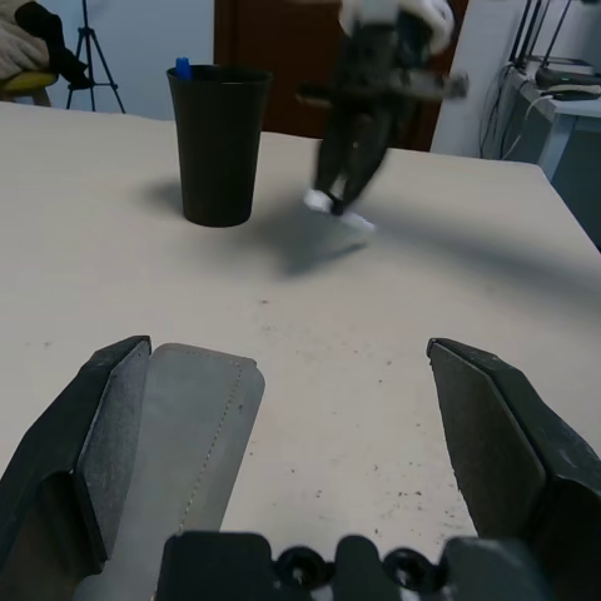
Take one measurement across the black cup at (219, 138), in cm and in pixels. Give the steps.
True size: about 13.0 cm
Endpoints: (219, 66), (219, 226)
Size in pixels = 226 - 66 = 160 px
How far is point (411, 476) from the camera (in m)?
0.209
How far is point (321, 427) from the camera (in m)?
0.230
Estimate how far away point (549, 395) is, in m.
0.253
